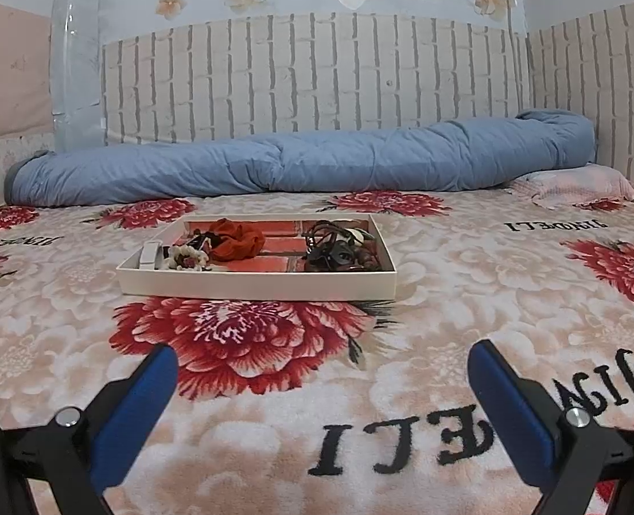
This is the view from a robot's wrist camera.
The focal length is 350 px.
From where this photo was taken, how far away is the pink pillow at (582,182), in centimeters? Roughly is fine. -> Looks like 77 cm.
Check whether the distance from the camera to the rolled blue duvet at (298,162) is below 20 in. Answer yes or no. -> no
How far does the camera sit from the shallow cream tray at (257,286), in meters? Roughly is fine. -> About 0.38 m.
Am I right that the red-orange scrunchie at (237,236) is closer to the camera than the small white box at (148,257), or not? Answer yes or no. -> no
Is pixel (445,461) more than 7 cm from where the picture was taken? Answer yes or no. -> yes
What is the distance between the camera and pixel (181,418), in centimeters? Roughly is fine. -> Approximately 22 cm.
